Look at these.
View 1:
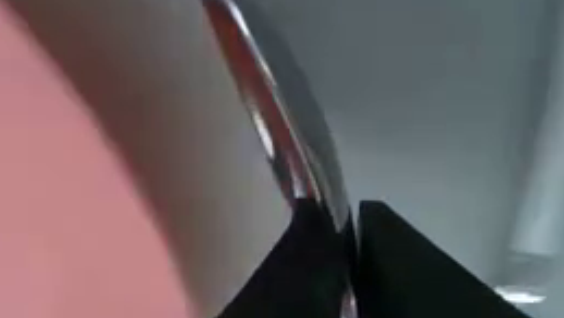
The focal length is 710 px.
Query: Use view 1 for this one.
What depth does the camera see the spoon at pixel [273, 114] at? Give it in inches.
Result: 4.6
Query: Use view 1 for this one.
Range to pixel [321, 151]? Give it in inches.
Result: 4.7
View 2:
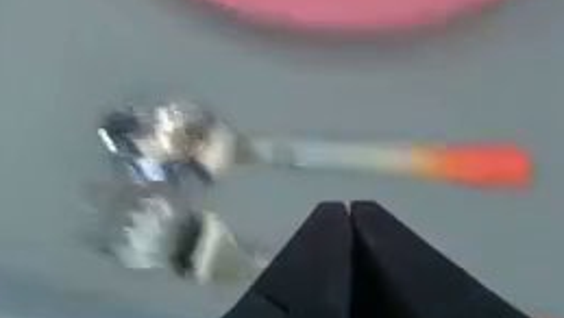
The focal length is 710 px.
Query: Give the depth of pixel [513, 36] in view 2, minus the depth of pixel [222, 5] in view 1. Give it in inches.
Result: 7.7
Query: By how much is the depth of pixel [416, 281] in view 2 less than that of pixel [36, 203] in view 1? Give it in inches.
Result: 2.7
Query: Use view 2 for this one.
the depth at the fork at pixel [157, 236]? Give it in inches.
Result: 11.4
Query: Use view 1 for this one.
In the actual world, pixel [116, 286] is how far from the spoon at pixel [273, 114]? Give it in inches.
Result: 2.4
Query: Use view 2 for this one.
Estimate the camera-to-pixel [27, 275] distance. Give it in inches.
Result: 11.3
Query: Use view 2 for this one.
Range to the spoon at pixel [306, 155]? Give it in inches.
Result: 11.6
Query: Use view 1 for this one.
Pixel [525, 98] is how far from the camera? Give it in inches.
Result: 4.1
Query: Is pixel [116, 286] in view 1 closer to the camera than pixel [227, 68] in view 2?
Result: Yes.
